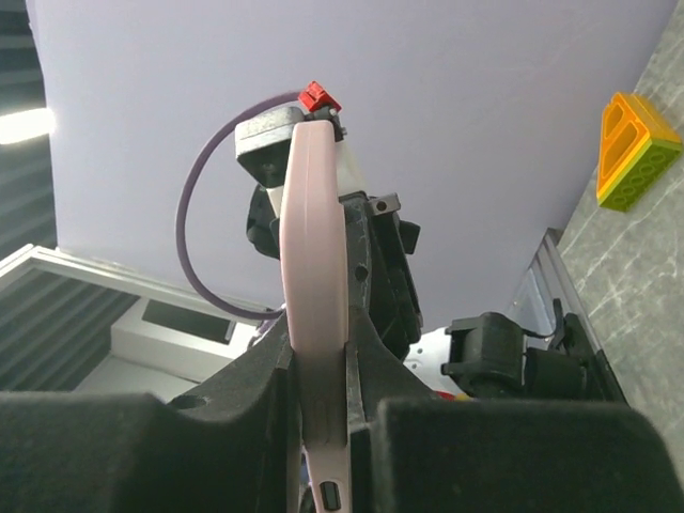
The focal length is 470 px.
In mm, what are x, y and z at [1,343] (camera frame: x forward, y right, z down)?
(2615, -1926, 492)

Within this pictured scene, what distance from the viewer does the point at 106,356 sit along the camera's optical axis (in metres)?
3.628

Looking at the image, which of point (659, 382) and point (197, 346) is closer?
point (659, 382)

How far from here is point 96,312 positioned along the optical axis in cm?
338.3

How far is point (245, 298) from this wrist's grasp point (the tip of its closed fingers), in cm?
76.8

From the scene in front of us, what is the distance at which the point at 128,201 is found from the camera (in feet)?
2.749

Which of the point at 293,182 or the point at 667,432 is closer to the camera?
the point at 293,182

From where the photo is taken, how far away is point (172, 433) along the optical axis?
0.138 ft

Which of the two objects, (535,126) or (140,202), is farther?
(140,202)

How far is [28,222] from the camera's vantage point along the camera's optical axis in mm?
2612

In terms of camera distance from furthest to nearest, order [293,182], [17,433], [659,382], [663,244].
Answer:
[663,244], [659,382], [293,182], [17,433]

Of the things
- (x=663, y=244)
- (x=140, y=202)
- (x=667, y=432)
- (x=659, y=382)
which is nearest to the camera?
(x=667, y=432)

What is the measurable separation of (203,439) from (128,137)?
0.834m

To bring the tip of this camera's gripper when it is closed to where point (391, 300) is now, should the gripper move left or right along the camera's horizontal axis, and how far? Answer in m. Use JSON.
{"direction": "right", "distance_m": 0.034}

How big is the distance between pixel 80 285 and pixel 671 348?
3428mm

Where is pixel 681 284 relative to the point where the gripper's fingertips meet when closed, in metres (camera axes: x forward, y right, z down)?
(0.247, 0.299, 0.007)

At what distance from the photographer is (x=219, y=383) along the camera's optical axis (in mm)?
83

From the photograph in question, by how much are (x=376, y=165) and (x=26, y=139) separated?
2.487 metres

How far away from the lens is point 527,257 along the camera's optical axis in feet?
2.474

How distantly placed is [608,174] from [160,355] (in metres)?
3.587

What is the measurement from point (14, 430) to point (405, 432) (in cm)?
2.8

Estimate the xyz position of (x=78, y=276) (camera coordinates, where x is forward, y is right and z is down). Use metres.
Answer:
(0.907, -0.516, 0.039)

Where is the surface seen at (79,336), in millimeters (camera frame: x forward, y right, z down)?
(3257, -1845, 559)

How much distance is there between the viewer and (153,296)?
0.901 meters

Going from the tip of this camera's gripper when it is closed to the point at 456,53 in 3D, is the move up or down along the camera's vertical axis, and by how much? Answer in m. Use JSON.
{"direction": "up", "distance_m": 0.291}

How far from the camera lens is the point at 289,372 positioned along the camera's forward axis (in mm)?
93

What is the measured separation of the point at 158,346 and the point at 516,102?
3.446 meters
